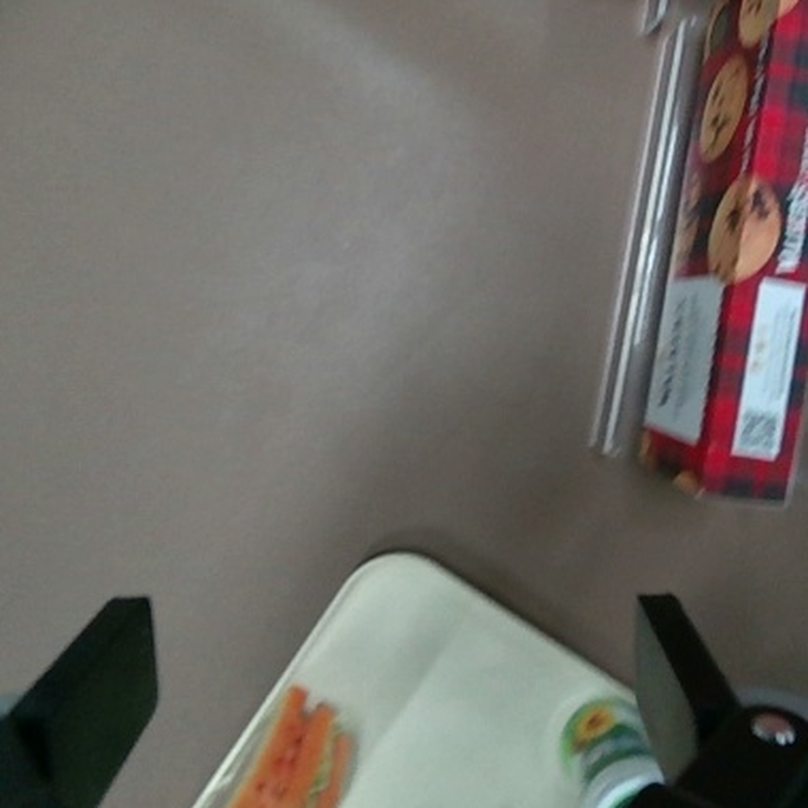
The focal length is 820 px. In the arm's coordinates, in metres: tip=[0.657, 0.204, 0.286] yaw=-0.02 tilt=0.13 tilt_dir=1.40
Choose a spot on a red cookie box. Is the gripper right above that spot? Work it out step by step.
Red cookie box: at (751, 217)
Where the gripper would land: (428, 422)
Gap right in the picture ≈ 0.138 m
Gap up in the picture ≈ 0.095 m
Picture right, in the arm's axes = (cos(yaw), sin(yaw)) = (cos(-0.02), sin(-0.02)) = (1.000, -0.020)
Picture up, in the arm's axes = (-sin(yaw), cos(yaw)) = (0.020, 1.000)
Move = gap right × picture right + gap up × picture up = 0.138 × (1.000, -0.020) + 0.095 × (0.020, 1.000) = (0.140, 0.092) m
New position = tip + move = (0.657, 0.204) + (0.140, 0.092) = (0.797, 0.296) m
Distance to move = √(0.140² + 0.092²) = 0.168 m
Lined up (within 0.02 m)? 0.168 ≥ 0.02, so no
